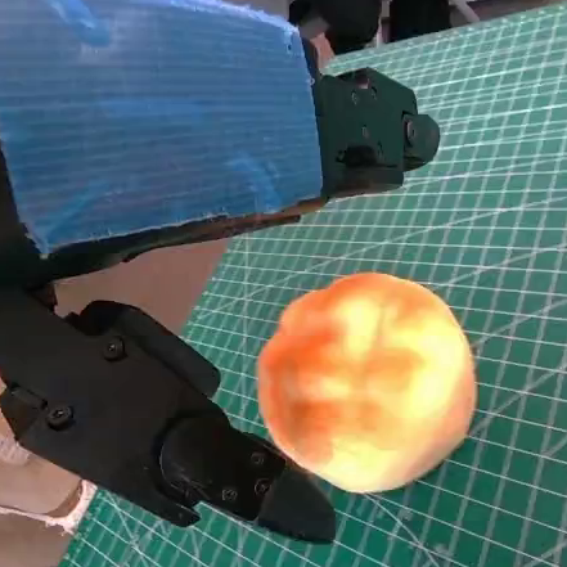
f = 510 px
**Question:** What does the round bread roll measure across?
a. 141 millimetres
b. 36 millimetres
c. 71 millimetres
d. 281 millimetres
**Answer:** c

